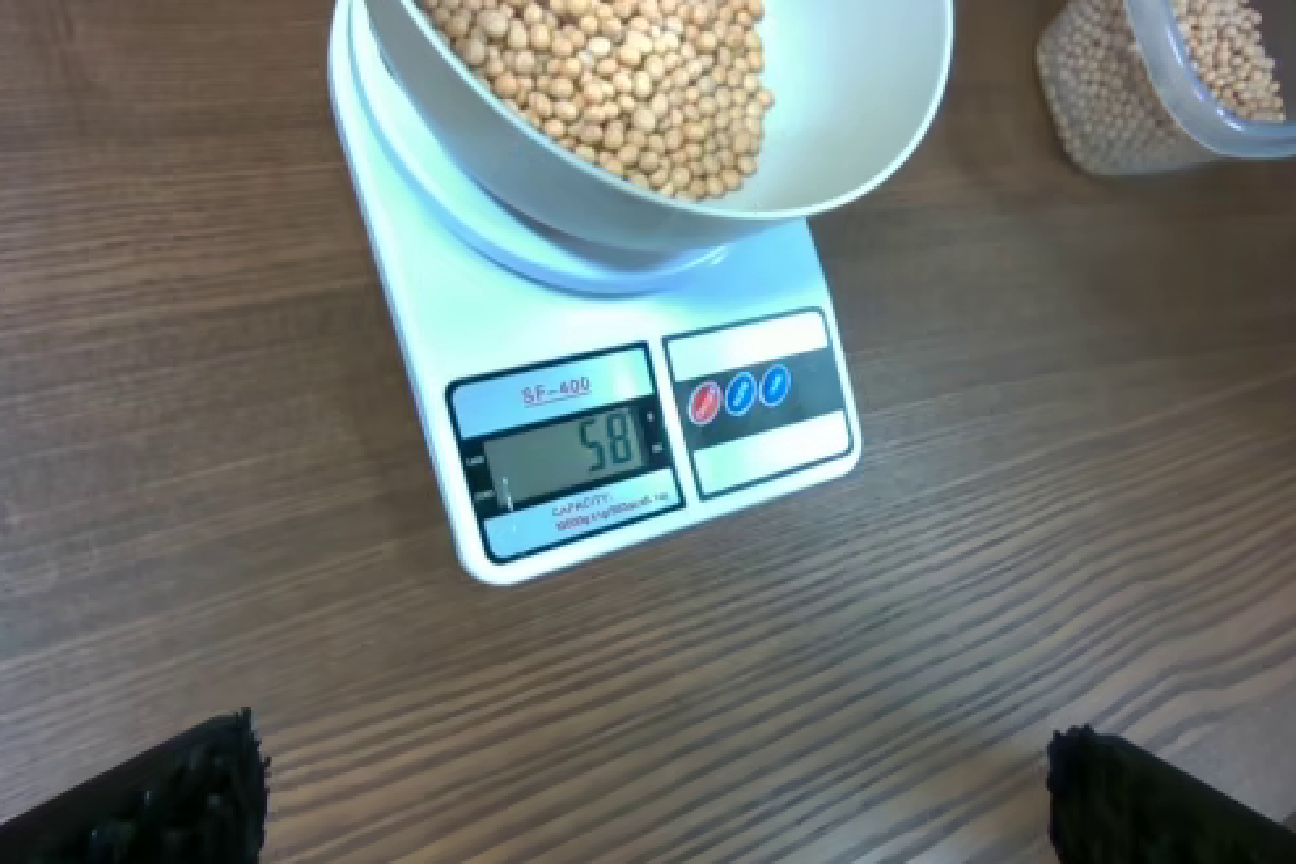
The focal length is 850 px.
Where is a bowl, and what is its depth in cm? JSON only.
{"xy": [860, 51], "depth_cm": 26.3}
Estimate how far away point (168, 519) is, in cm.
22.9
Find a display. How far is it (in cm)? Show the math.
Location: (566, 454)
Edges: (494, 476), (640, 436)
Size in pixels = √((640 − 494)² + (476 − 436)²) = 151 px
Real size ≈ 4.9 cm
Distance from the camera = focal length × real size / size in pixels = 850 × 4.9 / 151 = 27.6 cm
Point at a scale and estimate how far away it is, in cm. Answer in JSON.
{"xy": [632, 378], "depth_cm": 27.1}
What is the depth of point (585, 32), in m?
0.25
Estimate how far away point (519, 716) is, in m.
0.26
